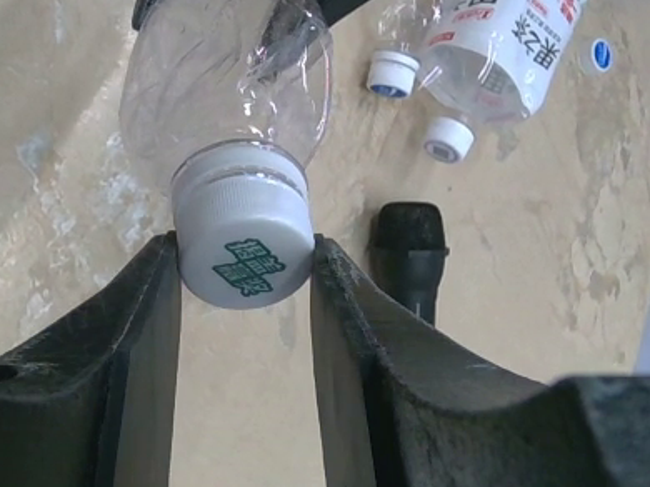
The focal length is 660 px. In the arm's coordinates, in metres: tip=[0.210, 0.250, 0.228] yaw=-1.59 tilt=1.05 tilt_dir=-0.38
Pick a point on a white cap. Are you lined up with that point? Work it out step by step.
White cap: at (240, 235)
Going straight down, the gripper lands at: (30, 234)
Error right in the picture ≈ -0.011 m (as if seen from straight overhead; perspective puts the point's pixel right of the landing spot)
Error up in the picture ≈ 0.005 m
Picture right, in the arm's axes = (cos(yaw), sin(yaw)) = (cos(-1.59), sin(-1.59)) = (-0.019, -1.000)
Picture up, in the arm's axes = (-sin(yaw), cos(yaw)) = (1.000, -0.019)
Move = error right × picture right + error up × picture up = -0.011 × (-0.019, -1.000) + 0.005 × (1.000, -0.019) = (0.005, 0.011) m
Target = tip + move = (0.210, 0.250) + (0.005, 0.011) = (0.215, 0.261) m
Distance to move = √(0.005² + 0.011²) = 0.012 m
Lined up (within 0.02 m)? 0.012 < 0.02, so yes
